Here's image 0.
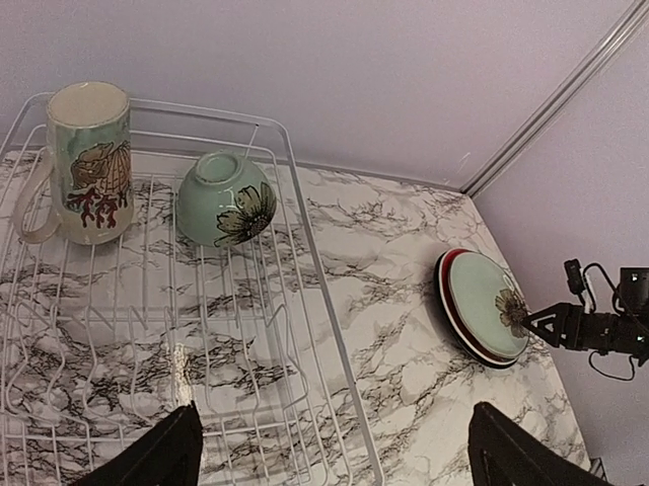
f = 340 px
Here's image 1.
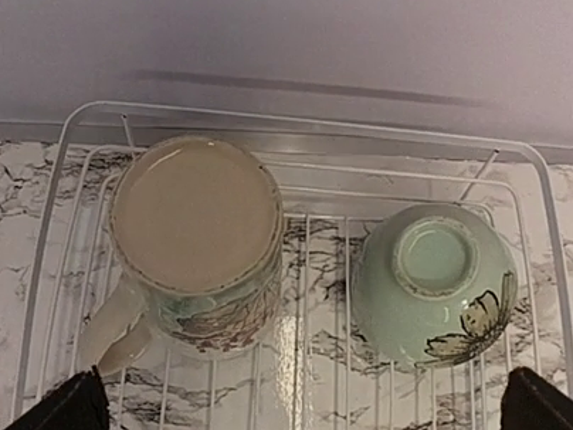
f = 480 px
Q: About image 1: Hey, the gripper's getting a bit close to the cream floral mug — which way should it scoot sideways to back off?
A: right
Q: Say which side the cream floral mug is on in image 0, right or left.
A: left
